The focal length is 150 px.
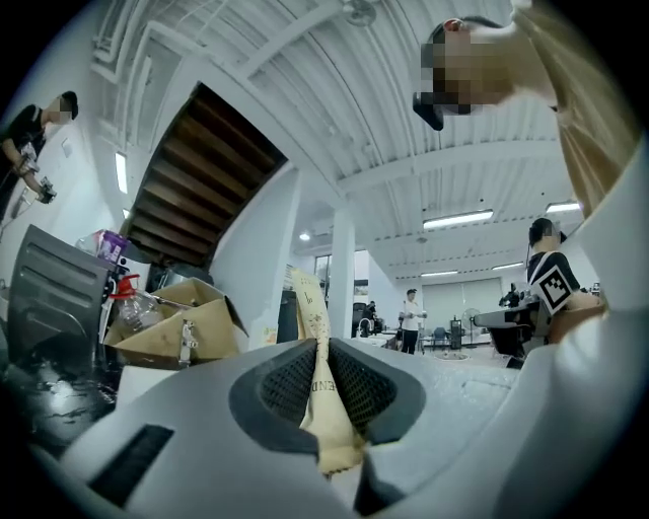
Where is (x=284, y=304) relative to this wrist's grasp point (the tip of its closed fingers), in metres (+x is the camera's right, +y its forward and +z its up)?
(-0.387, 1.295, -0.360)

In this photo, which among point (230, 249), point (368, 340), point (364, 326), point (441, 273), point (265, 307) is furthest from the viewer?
point (441, 273)

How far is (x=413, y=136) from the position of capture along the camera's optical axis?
51.32 inches

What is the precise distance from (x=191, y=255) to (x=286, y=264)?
194.2 centimetres

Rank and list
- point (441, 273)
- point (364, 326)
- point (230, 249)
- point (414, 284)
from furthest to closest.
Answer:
point (414, 284) → point (441, 273) → point (364, 326) → point (230, 249)

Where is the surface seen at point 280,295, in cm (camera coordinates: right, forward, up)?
(-36.4, 123.0, -28.4)

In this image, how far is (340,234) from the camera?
84.54 inches

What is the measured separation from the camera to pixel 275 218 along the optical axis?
60.78 inches

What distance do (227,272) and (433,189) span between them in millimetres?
3195

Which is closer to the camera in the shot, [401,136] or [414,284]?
[401,136]

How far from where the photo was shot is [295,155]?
4.860 feet

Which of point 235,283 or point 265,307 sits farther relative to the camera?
point 235,283

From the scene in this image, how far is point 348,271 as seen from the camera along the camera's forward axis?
1917 millimetres

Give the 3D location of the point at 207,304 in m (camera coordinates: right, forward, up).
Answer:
(-0.507, 0.559, -0.188)

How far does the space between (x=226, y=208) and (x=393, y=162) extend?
223.9 centimetres

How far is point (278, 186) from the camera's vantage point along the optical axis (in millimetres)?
1820

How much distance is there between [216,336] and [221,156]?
6.005ft

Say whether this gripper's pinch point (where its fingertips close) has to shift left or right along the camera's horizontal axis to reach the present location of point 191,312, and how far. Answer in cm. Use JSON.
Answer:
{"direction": "left", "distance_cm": 56.0}

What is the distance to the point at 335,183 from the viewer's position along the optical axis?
192.2cm

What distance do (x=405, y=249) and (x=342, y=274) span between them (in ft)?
9.675

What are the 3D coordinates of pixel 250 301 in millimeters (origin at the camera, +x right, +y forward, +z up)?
(-666, 1293, -367)

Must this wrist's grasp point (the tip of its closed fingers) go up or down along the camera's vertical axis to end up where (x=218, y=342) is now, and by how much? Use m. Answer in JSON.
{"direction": "down", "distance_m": 0.320}

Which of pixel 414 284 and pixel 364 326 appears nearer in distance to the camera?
pixel 364 326

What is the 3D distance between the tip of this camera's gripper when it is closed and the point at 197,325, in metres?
0.713

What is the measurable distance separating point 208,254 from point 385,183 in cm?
298.3

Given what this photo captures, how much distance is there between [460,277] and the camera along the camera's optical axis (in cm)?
466.8

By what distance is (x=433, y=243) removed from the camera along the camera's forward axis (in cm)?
349.7
